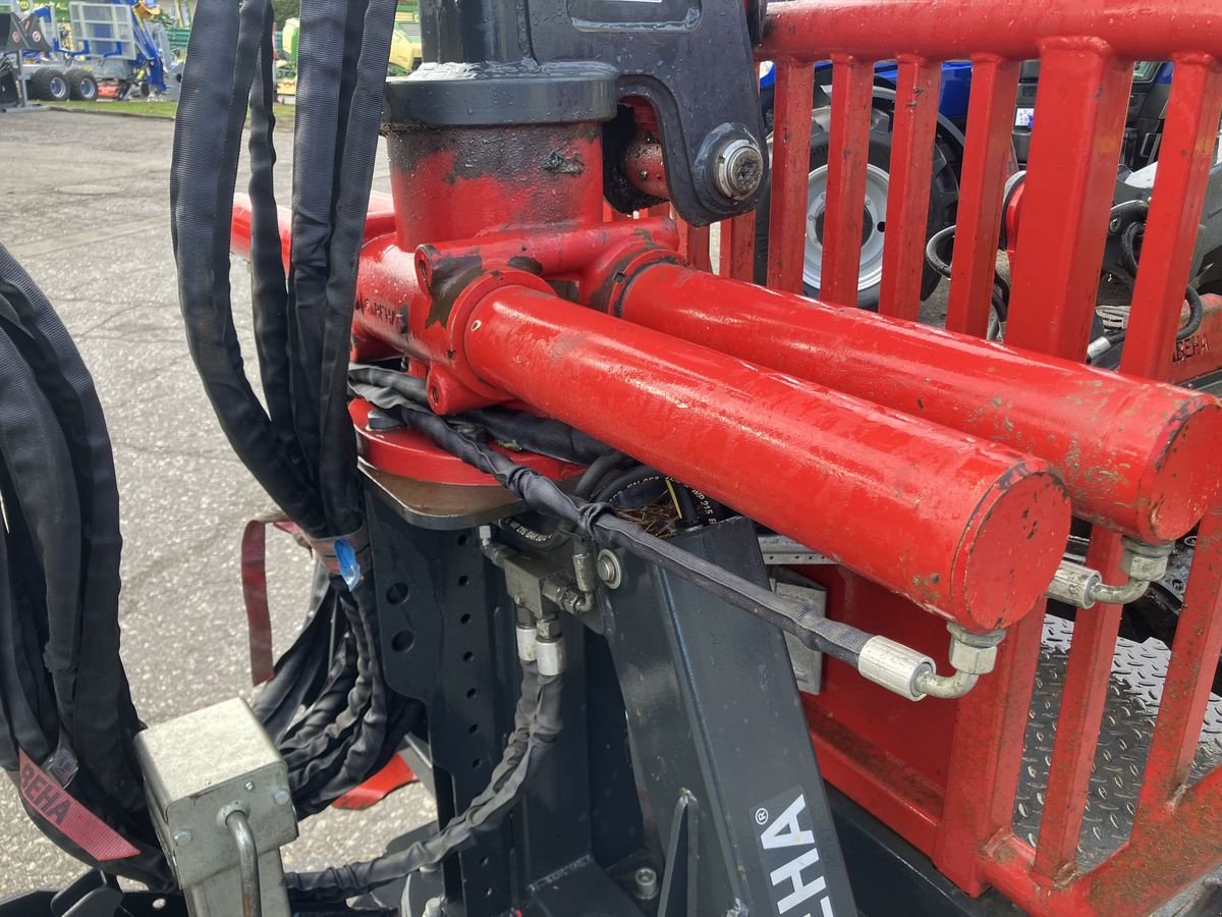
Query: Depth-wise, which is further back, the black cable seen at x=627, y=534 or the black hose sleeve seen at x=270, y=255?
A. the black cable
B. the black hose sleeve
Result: B.
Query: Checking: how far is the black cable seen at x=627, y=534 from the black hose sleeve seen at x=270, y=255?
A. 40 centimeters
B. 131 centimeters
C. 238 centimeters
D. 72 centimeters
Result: A.
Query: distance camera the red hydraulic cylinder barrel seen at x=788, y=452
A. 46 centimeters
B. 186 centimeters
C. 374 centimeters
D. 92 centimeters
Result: D.
